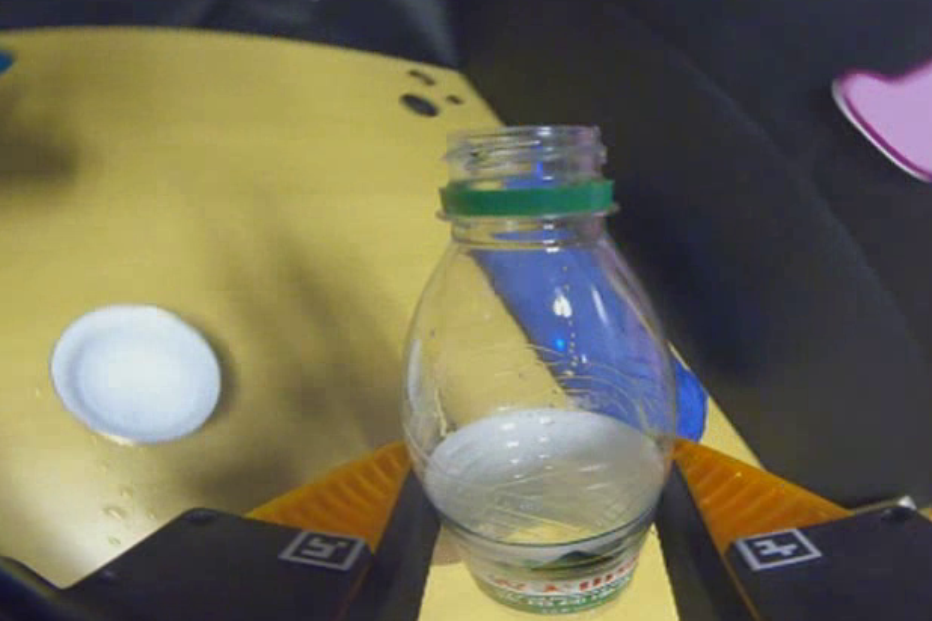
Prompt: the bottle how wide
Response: 5.5 cm

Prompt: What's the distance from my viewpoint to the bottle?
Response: 9.1 cm

